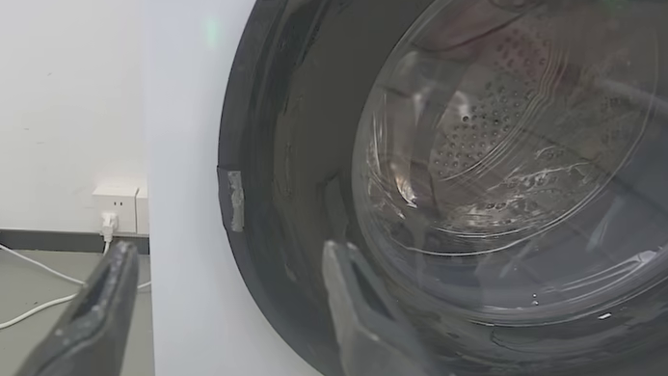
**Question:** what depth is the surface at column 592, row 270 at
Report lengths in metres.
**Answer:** Approx. 0.45m

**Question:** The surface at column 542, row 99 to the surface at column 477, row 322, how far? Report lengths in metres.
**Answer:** Approx. 0.19m

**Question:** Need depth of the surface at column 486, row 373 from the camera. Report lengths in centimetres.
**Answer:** Approx. 42cm

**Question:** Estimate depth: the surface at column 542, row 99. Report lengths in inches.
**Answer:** Approx. 17in

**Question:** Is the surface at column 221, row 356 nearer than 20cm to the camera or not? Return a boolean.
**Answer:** False

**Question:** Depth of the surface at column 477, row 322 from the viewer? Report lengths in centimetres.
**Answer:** Approx. 42cm

